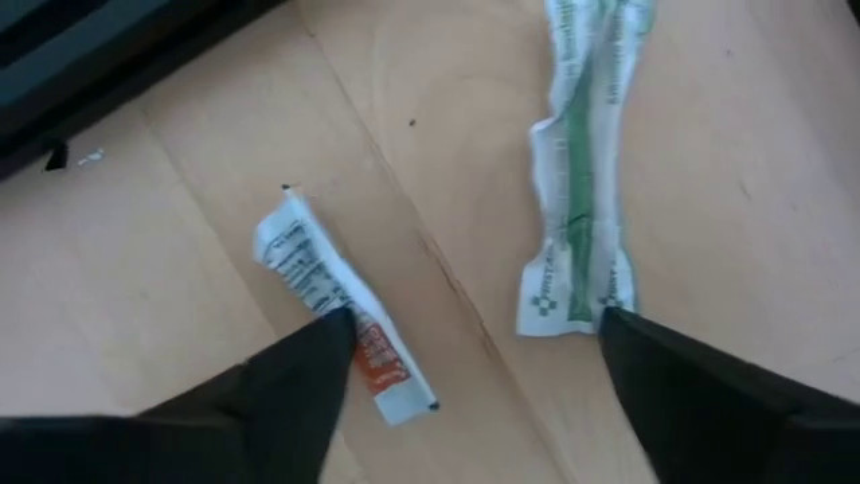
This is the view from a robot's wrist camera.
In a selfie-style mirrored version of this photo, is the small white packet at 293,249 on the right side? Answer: yes
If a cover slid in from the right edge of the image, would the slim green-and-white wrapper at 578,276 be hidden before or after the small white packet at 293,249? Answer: before
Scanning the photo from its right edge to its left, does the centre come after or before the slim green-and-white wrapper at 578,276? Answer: after
